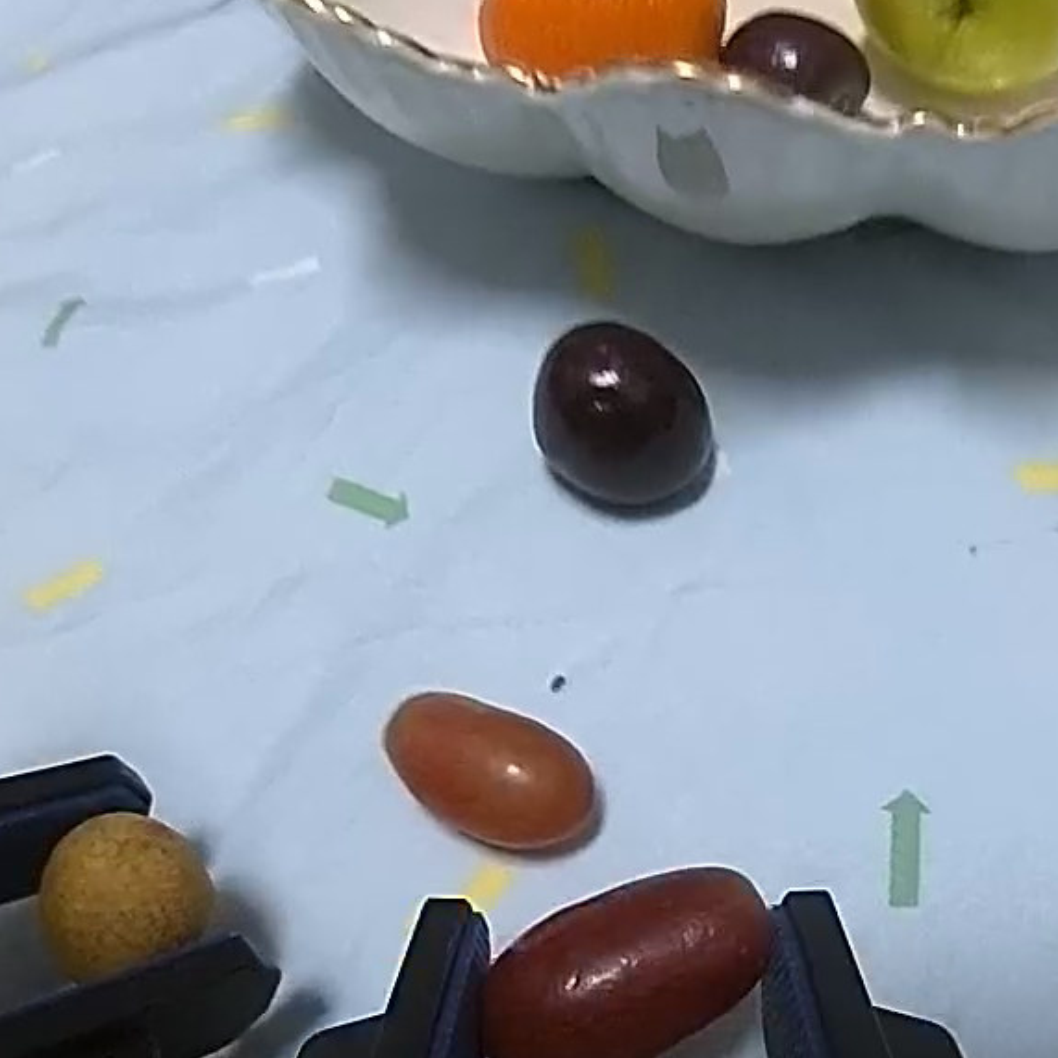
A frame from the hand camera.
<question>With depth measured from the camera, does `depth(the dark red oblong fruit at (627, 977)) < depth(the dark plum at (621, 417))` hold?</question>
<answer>Yes.</answer>
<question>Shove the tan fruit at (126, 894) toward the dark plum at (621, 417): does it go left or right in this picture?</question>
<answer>Right.</answer>
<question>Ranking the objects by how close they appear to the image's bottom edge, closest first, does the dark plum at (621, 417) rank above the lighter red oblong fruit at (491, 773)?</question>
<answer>No.</answer>
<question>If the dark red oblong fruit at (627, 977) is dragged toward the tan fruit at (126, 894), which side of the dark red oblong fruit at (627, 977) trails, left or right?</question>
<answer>Right.</answer>
